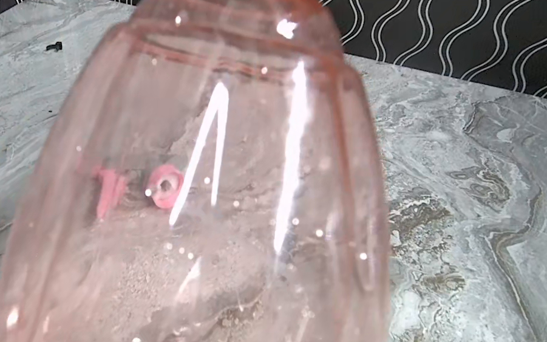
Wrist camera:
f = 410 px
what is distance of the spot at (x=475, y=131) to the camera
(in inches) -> That's 18.9 in.
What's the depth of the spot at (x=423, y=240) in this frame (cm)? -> Looks like 34.5 cm.
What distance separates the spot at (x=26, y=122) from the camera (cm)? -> It's 34.0 cm away.
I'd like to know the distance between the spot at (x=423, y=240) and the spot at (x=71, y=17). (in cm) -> I get 47.3 cm.
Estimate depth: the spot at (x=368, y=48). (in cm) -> The spot at (x=368, y=48) sits about 61.1 cm away.
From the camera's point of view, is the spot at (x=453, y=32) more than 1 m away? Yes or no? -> No.
